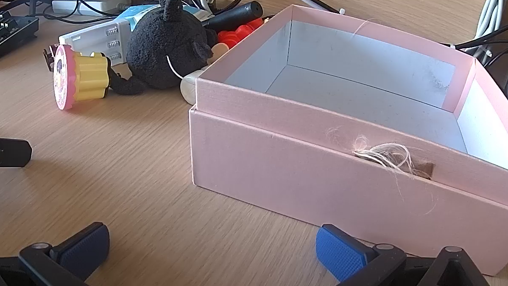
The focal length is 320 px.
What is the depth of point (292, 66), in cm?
31.4
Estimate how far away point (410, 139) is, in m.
0.12
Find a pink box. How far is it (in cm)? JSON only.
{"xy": [282, 111], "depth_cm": 13.6}
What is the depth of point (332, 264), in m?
0.12
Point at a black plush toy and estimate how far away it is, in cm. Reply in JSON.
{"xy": [168, 30], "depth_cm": 24.4}
